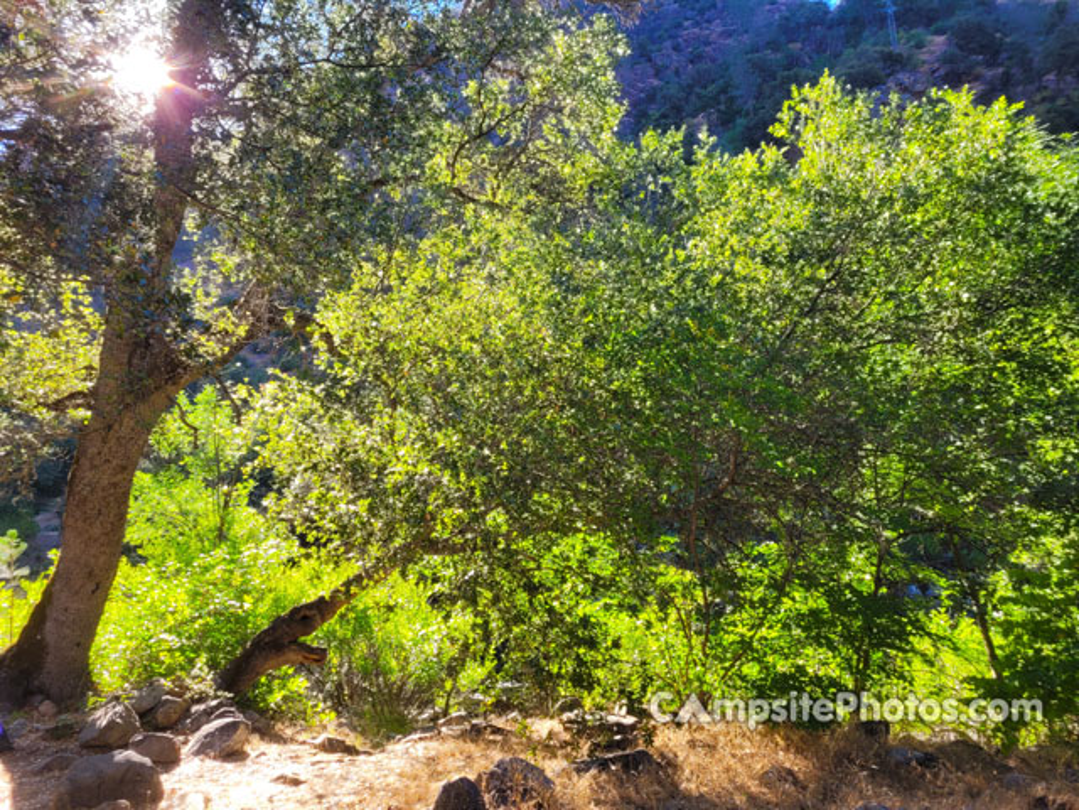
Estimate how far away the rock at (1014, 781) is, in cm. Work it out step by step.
Opposite edges: (1002, 777), (1031, 784)
Physical size ~ 30.0 cm
Size in pixels = sqrt((1031 - 1002)**2 + (784 - 777)**2) = 30 px
Focal length ~ 630 px
Distance = focal length * physical size / size in pixels = 630 * 30.0 / 30 = 630.0 cm
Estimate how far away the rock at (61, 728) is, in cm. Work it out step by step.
Opposite edges: (49, 736), (79, 717)
Physical size ~ 42.1 cm
Size in pixels = sqrt((79 - 49)**2 + (736 - 717)**2) = 36 px
Distance = focal length * physical size / size in pixels = 630 * 42.1 / 36 = 736.8 cm
